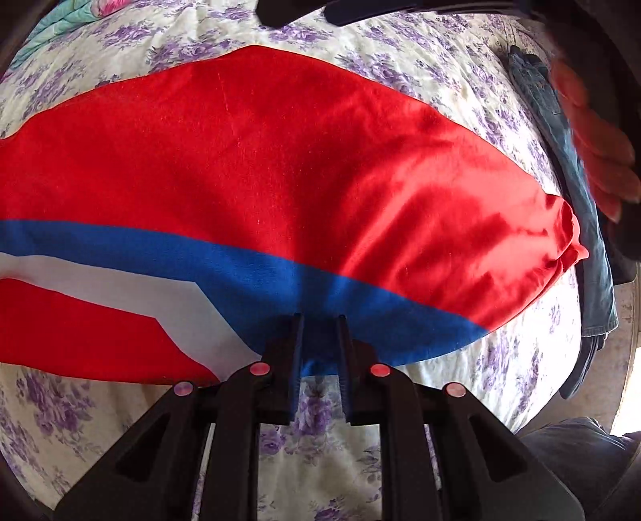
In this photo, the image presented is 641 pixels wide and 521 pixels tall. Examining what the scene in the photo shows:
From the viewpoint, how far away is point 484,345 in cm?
14.1

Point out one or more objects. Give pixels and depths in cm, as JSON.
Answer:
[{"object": "red pants", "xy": [248, 160], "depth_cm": 11.0}]

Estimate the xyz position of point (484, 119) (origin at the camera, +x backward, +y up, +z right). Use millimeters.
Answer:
(-203, 170, 196)

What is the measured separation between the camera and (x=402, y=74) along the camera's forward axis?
0.167 metres

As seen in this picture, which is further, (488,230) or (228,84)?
(488,230)

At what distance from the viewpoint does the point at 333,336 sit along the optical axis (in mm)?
114

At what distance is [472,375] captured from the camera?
13.4 centimetres

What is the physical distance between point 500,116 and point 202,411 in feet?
1.382

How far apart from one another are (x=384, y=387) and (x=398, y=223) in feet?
0.294

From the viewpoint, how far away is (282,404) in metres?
0.065

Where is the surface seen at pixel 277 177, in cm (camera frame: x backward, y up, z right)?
(-11.4, 4.2, -2.0)

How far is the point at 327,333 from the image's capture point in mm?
114

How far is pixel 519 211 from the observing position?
175 millimetres

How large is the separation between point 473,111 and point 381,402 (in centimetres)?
29.1

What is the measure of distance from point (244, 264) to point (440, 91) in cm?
24.0

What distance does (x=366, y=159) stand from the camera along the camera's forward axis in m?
0.126

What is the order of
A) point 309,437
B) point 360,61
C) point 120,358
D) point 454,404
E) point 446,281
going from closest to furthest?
point 454,404 → point 120,358 → point 309,437 → point 446,281 → point 360,61

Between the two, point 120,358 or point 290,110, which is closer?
point 120,358
